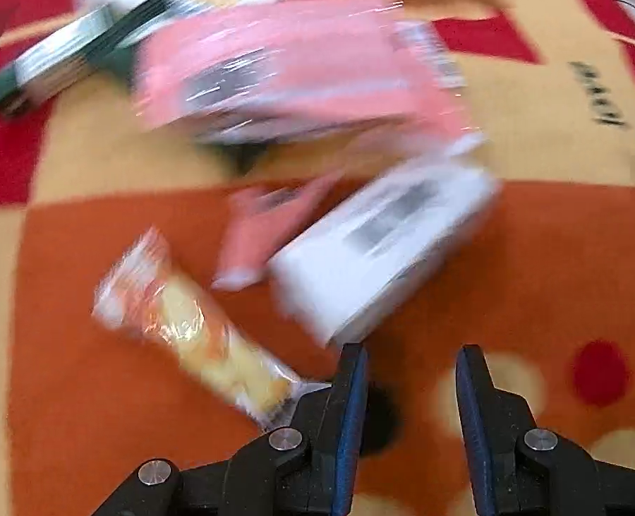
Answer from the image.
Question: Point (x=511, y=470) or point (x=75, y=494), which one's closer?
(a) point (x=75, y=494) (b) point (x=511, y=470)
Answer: (b)

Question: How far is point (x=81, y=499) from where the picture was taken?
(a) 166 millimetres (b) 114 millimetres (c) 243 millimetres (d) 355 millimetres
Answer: (b)

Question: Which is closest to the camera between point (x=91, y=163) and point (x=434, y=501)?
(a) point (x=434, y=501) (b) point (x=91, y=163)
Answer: (a)

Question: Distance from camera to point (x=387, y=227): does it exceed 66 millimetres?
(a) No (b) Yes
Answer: (b)

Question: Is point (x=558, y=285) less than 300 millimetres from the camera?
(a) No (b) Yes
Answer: (b)

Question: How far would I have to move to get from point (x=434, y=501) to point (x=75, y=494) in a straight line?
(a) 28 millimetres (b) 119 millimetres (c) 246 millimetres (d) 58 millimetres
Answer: (b)

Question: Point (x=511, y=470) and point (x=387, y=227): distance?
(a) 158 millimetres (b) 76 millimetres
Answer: (b)

